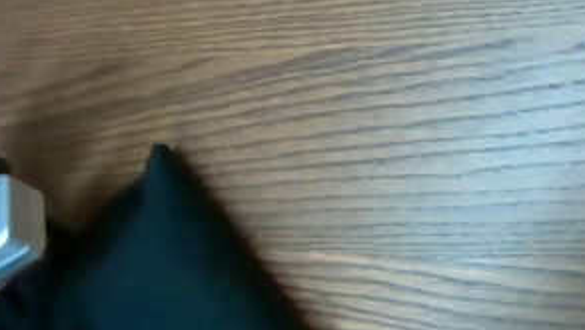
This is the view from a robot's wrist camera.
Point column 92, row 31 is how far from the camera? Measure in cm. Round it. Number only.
46
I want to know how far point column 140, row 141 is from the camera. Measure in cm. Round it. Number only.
45
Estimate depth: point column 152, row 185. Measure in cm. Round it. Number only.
42
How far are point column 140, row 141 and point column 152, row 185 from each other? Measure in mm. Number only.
42
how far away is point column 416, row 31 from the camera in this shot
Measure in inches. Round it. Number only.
14
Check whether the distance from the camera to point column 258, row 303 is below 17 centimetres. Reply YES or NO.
NO
